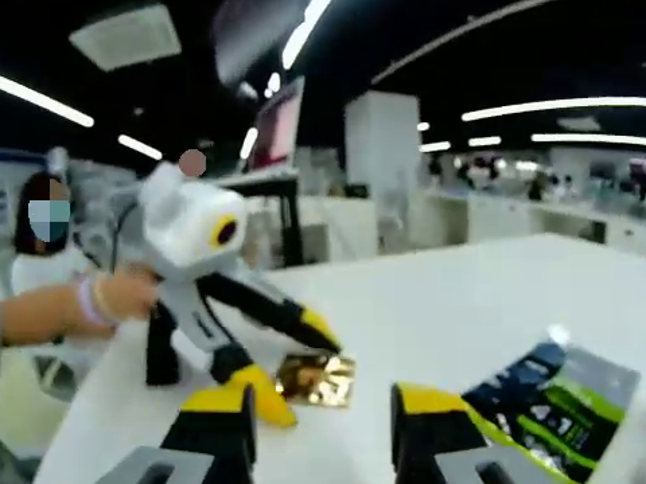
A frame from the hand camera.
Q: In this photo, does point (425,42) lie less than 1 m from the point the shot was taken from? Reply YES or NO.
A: NO.
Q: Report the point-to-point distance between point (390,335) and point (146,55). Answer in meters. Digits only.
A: 3.418
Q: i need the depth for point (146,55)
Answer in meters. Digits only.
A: 2.125
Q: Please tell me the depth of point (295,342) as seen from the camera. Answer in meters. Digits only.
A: 0.272
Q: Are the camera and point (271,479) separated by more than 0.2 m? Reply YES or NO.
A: NO.
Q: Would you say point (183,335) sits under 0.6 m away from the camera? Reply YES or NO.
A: YES.
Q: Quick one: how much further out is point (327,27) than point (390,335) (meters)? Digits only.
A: 2.522
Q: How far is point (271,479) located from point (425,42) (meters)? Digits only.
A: 3.967
